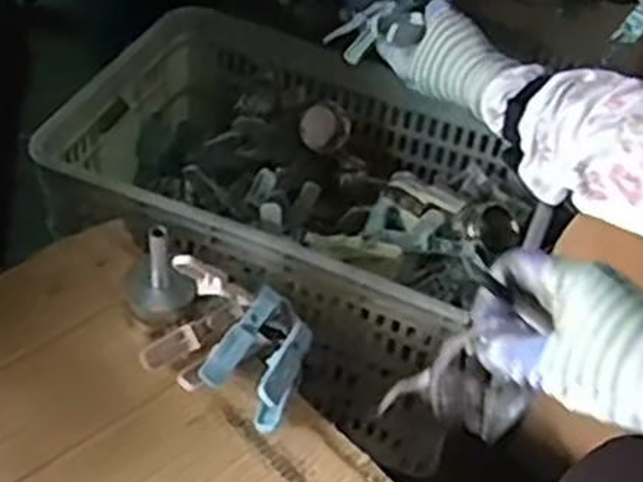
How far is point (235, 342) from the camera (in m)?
0.741
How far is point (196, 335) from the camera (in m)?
0.757
